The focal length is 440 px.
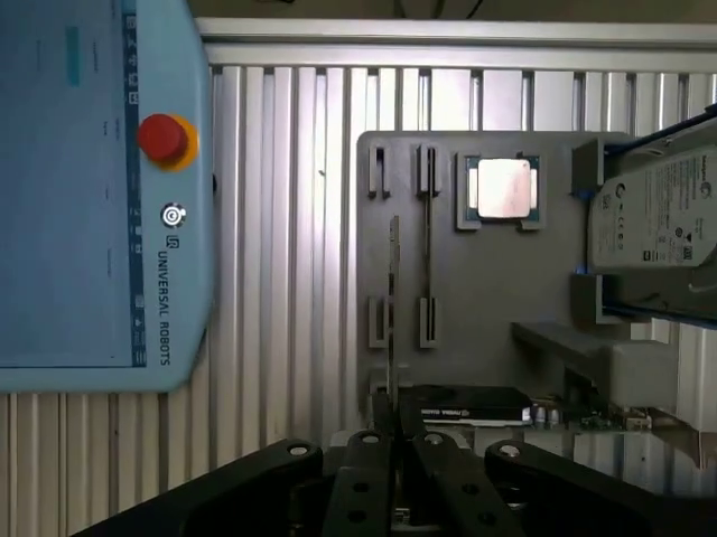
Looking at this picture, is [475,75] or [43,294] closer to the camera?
[43,294]

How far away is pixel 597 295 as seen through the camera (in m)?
0.293

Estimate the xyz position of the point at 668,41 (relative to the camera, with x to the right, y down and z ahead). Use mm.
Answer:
(238, -178, 334)

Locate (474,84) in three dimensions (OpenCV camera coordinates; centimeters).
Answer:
(9.1, -14.8, 34.3)

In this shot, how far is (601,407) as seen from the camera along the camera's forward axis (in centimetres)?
27.9

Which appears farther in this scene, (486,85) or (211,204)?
(486,85)

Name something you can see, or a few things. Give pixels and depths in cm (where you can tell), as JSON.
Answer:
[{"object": "thin green ram stick", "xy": [393, 293]}, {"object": "grey holder tray", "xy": [472, 291], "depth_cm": 33.1}]

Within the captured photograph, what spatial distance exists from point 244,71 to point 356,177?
0.123m

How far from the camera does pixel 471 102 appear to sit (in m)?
0.339

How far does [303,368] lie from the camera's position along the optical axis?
34.2 centimetres

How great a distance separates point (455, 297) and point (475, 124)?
0.134m

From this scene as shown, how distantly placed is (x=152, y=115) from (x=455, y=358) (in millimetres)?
267

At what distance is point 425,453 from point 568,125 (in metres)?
0.318

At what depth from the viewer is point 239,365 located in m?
0.342

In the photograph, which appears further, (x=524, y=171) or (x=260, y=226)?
(x=260, y=226)

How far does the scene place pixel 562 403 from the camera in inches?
11.44

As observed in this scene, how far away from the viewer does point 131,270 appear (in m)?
0.305

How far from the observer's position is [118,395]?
347 millimetres
